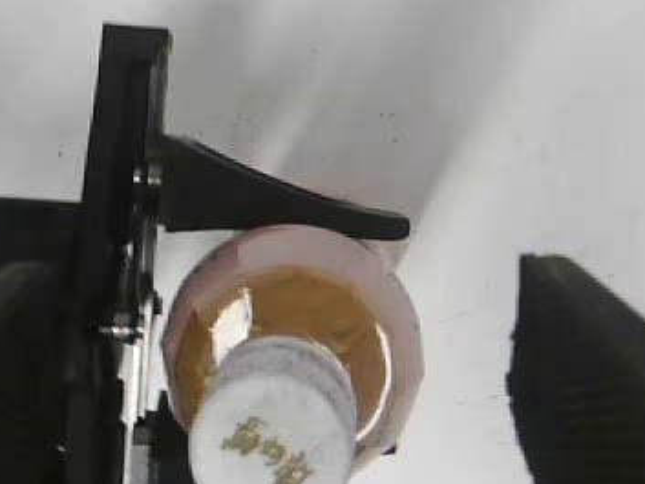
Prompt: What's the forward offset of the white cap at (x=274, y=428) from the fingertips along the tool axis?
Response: 2.1 cm

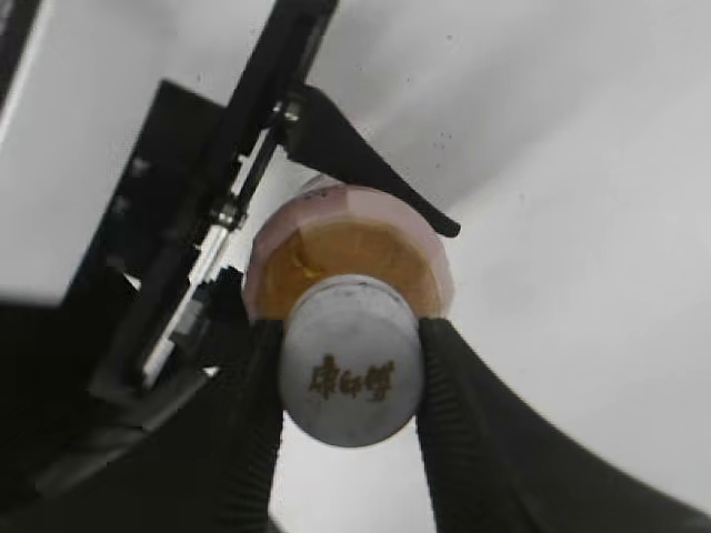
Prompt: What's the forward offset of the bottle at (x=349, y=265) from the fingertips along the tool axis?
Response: 2.2 cm

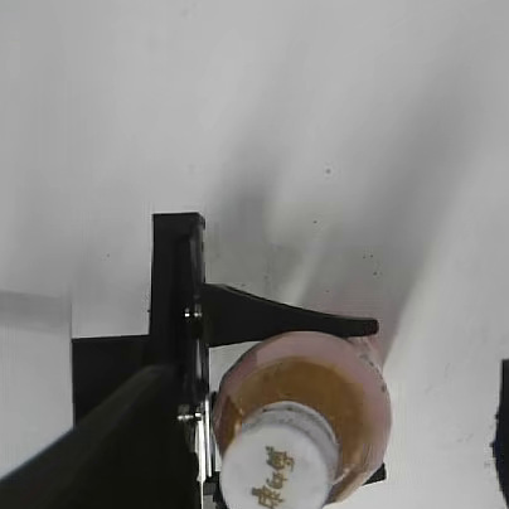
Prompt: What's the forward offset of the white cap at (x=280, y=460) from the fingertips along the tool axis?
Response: 2.5 cm

